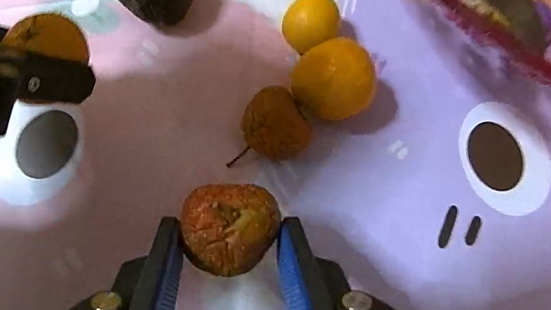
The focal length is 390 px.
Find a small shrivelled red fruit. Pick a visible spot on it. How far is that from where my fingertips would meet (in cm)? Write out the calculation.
Where the fingertips would meet: pixel (232, 234), depth ≈ 12.9 cm
Small shrivelled red fruit: pixel (229, 228), depth ≈ 10.2 cm
Ahead = object depth - fingertip depth = 10.2 - 12.9 = -2.7 cm
Right of the fingertips ≈ -0.1 cm
Down from the fingertips ≈ -0.9 cm
Straight-line distance = sqrt(ahead^2 + right^2 + down^2) = sqrt((-2.7)^2 + (-0.1)^2 + (-0.9)^2) = 2.8 cm
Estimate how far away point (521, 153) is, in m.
0.17
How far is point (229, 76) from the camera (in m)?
0.20
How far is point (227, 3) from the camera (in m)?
0.23
